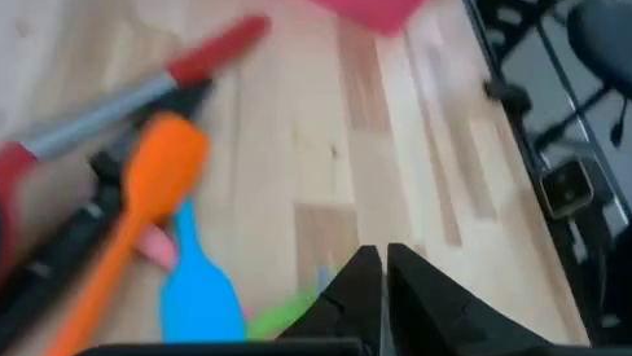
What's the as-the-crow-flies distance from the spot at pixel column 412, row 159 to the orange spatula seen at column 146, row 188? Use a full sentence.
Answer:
The distance separating the spot at pixel column 412, row 159 and the orange spatula seen at column 146, row 188 is roughly 20.7 cm.
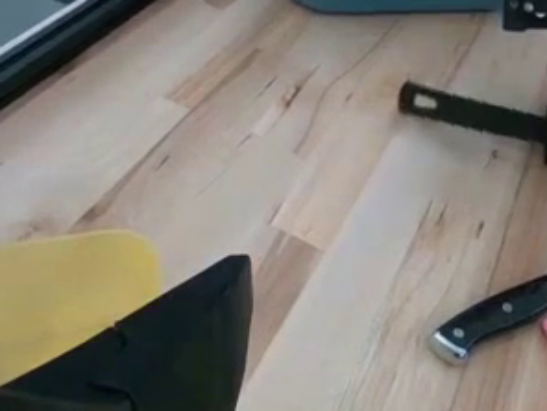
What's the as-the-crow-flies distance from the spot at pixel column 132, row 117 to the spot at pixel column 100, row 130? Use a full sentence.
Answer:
The distance separating the spot at pixel column 132, row 117 and the spot at pixel column 100, row 130 is roughly 2.2 cm.
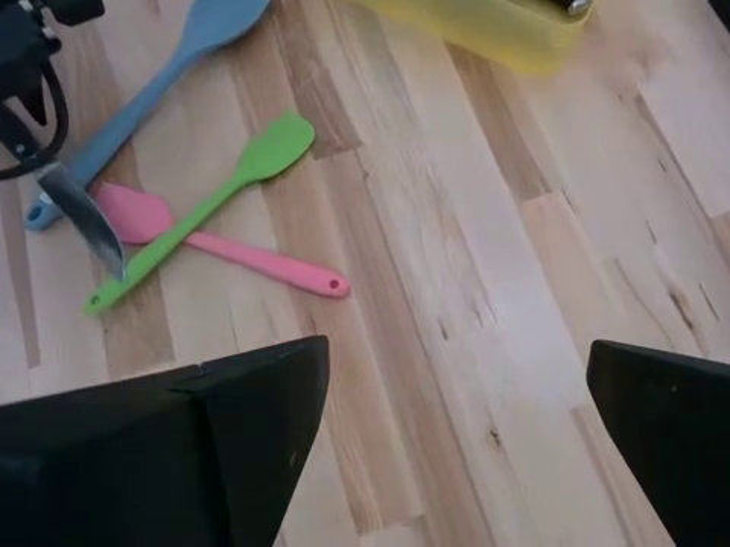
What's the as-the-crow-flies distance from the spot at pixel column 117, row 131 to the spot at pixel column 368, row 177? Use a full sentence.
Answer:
The distance separating the spot at pixel column 117, row 131 and the spot at pixel column 368, row 177 is roughly 19.6 cm.
